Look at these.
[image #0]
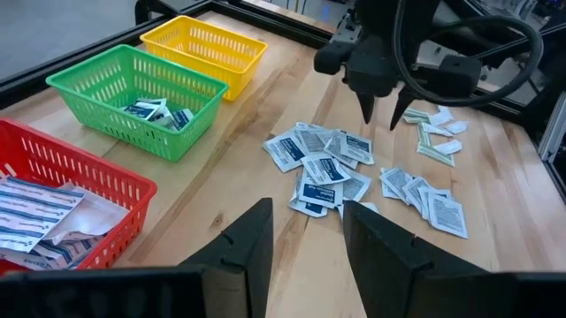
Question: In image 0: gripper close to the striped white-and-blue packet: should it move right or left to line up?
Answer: Left.

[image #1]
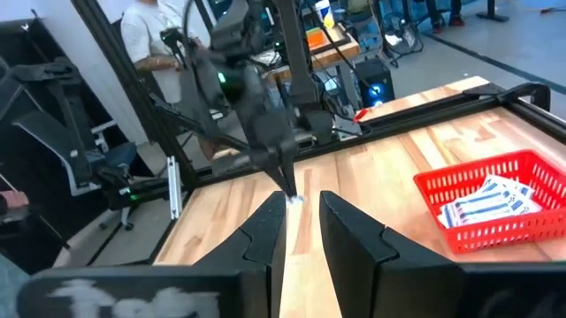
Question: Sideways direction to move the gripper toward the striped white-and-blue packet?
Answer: Right.

